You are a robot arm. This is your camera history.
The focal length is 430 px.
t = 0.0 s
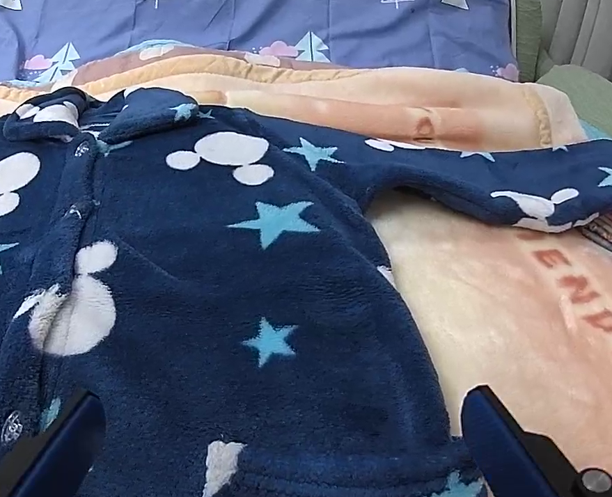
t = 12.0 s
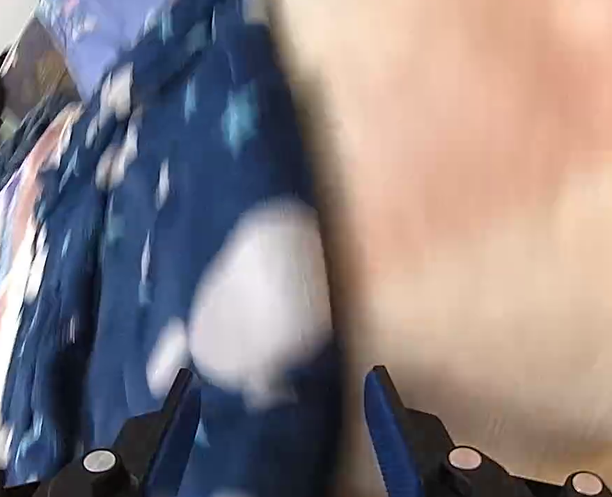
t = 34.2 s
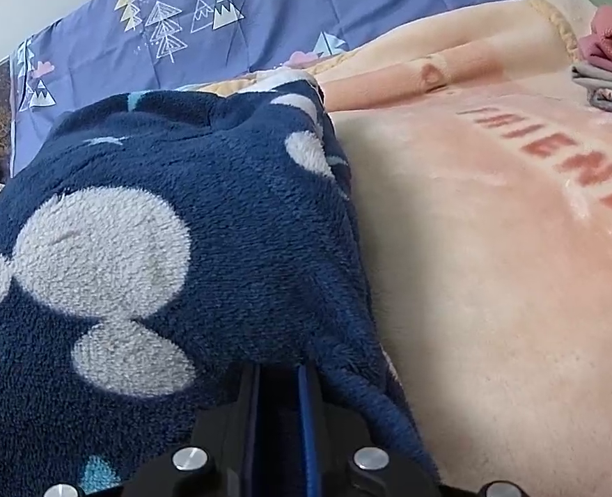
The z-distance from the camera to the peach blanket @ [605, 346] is 112 mm.
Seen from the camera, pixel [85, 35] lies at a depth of 1020 mm.
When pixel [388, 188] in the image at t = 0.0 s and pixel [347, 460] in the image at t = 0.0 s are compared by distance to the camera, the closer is pixel [347, 460] in the image at t = 0.0 s.
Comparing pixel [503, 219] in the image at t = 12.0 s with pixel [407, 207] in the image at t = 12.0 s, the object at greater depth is pixel [407, 207] in the image at t = 12.0 s.
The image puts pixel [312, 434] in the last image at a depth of 87 mm.
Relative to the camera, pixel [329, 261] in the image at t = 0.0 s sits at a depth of 242 mm.
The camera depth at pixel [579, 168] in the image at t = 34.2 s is 183 mm.
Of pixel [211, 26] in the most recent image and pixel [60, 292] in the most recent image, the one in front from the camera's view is pixel [60, 292] in the most recent image.
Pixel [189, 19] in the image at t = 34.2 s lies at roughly 981 mm from the camera.
